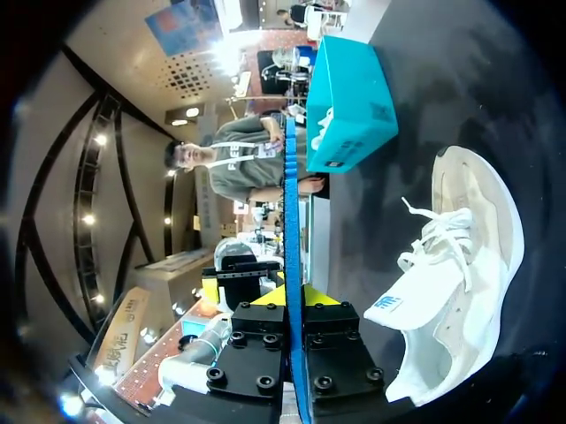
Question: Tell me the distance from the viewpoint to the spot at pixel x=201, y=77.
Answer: Approx. 4.04 m

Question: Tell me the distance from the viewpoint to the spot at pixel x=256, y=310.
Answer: Approx. 0.08 m

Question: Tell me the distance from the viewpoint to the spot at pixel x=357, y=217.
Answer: Approx. 0.55 m

